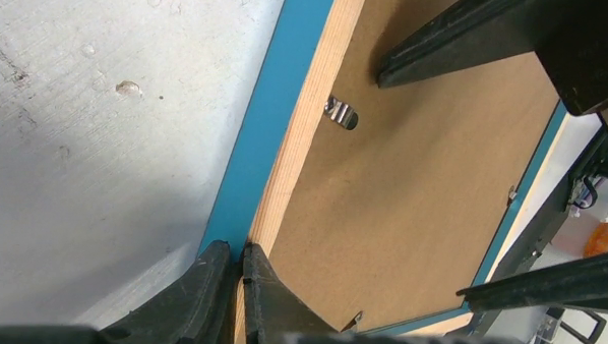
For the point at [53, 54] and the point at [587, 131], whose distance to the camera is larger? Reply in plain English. The point at [587, 131], it's more distant.
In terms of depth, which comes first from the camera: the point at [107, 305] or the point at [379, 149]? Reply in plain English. That would be the point at [107, 305].
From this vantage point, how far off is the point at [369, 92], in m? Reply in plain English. Close to 0.188 m.
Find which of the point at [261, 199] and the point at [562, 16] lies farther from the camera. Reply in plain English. The point at [562, 16] is more distant.
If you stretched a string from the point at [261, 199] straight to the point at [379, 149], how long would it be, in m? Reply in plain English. It's about 0.082 m.
